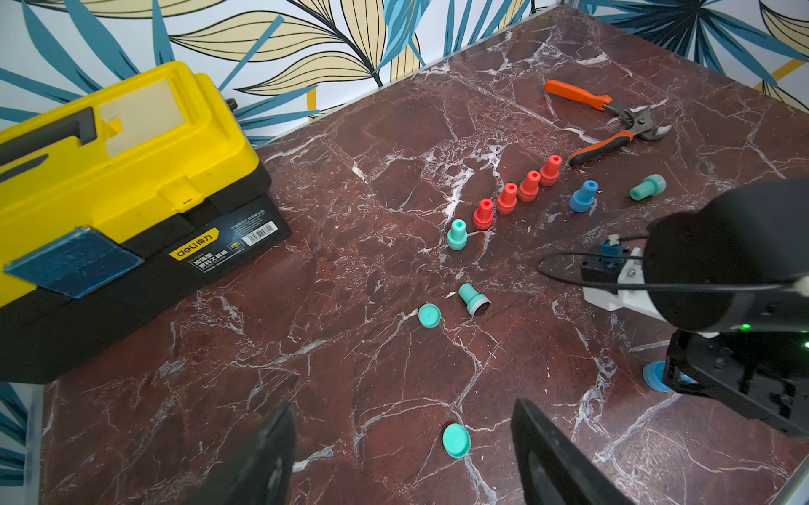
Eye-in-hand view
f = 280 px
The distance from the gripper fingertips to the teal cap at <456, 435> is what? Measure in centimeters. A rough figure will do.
23

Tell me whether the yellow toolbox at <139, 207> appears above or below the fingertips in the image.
Above.

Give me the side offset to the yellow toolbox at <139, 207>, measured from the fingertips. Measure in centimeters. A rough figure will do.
left by 24

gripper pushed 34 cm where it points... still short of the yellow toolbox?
No.

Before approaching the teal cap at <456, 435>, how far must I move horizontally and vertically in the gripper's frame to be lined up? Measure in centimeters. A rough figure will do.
right by 5, down by 19

